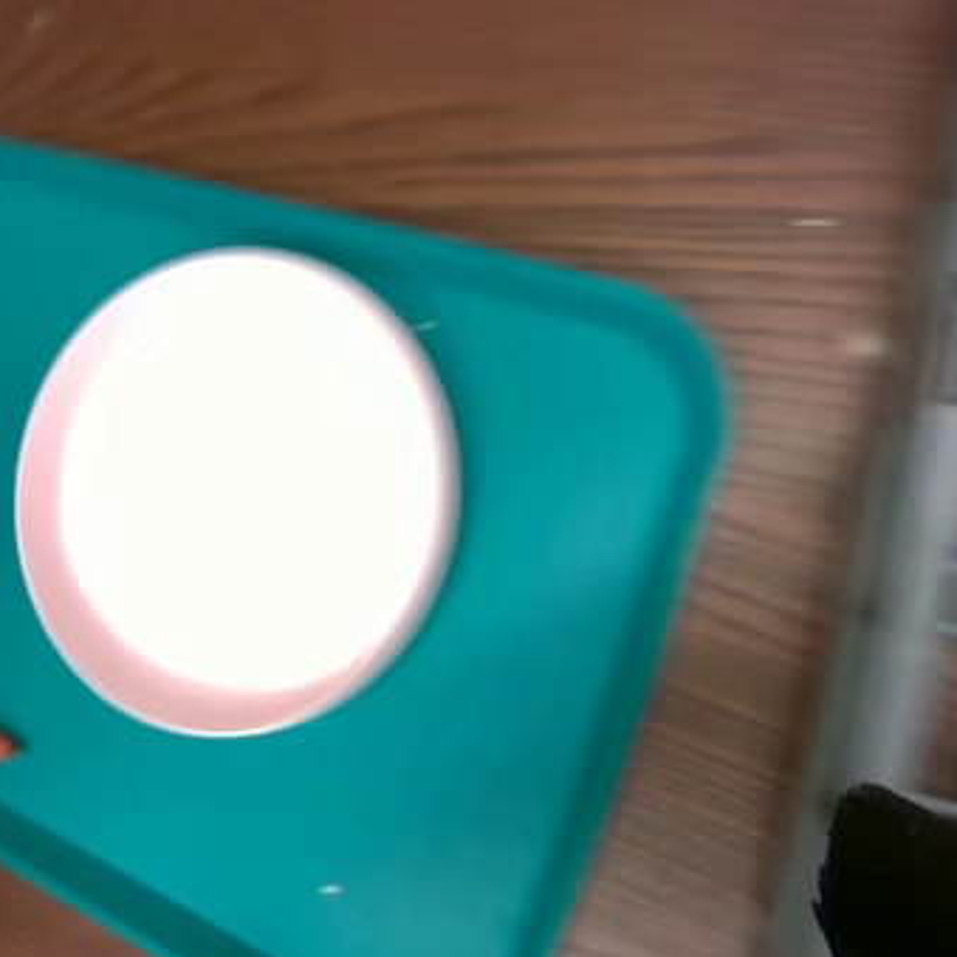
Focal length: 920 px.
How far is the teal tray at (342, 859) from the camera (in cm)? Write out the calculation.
True size ≈ 30.5 cm
Edges: (137, 939), (323, 212)
Size in pixels = √((323 - 137)² + (939 - 212)²) = 750 px
Depth = focal length · true size / size in pixels = 920 · 30.5 / 750 = 37.4 cm
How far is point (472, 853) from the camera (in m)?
0.337
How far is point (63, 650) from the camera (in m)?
0.387
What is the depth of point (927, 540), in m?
0.228
